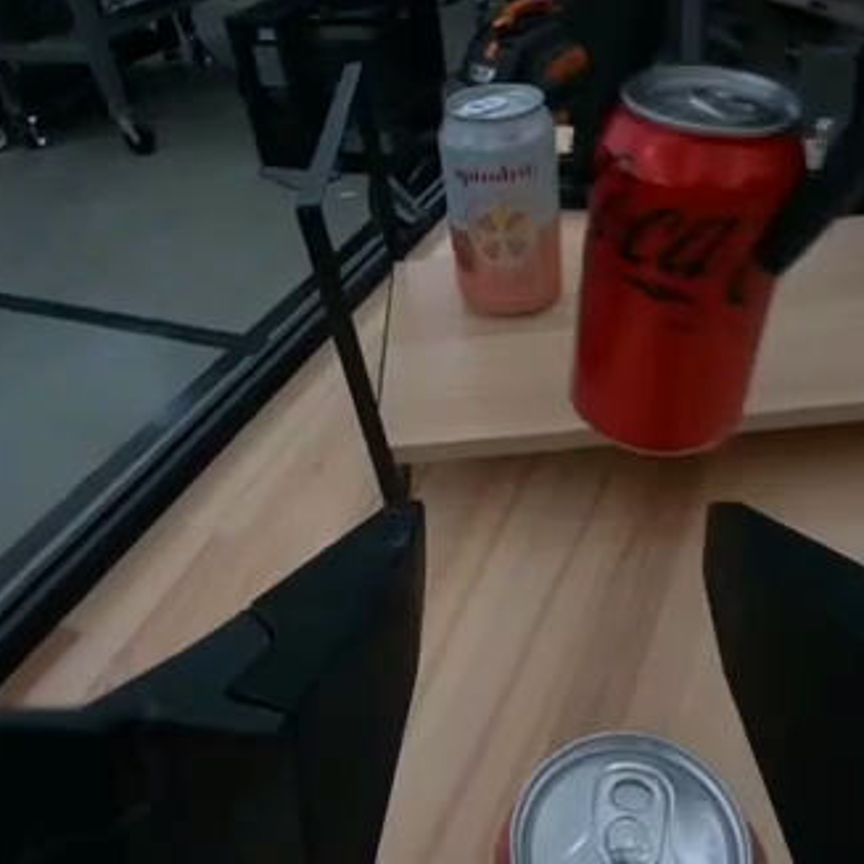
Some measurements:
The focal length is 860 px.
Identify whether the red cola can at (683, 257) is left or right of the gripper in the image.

Right, no doubt.

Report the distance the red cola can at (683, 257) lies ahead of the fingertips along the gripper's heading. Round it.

17 cm more.

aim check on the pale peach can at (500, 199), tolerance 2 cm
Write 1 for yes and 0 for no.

1

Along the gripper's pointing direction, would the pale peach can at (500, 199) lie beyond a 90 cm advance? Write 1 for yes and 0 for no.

0

